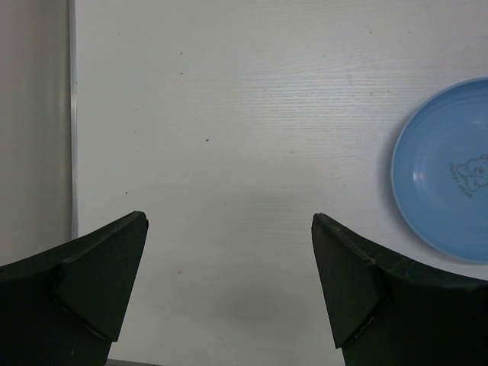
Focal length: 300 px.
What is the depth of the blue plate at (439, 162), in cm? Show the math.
Actual span ≈ 17.5 cm
Edge pixels: (439, 93), (439, 250)
Span in pixels = 250 - 93 = 157 px
Distance = focal length × actual span / span in pixels = 300 × 17.5 / 157 = 33.4 cm
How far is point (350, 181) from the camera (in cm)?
36.2
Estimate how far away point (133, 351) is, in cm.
42.5
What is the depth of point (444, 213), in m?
0.343
